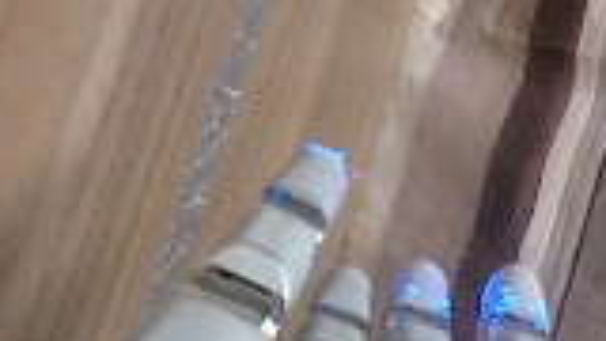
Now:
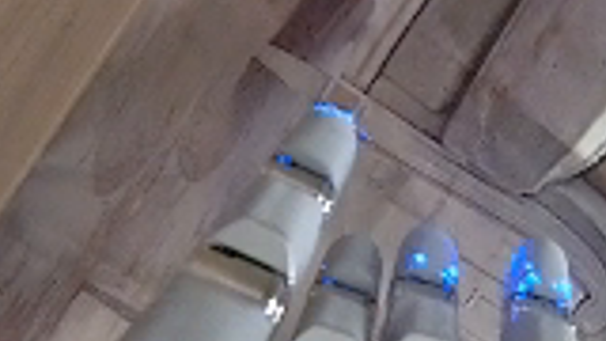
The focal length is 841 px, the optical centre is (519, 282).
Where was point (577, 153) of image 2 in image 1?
out of view
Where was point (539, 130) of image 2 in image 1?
out of view
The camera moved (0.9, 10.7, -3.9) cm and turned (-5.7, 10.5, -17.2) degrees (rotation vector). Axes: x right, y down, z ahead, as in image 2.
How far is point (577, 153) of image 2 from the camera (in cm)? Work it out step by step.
In image 1: out of view, so can't triangulate
Depth by eye ≈ 56.2 cm
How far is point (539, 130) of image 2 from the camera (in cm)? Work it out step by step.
In image 1: out of view, so can't triangulate
Depth by eye ≈ 55.5 cm
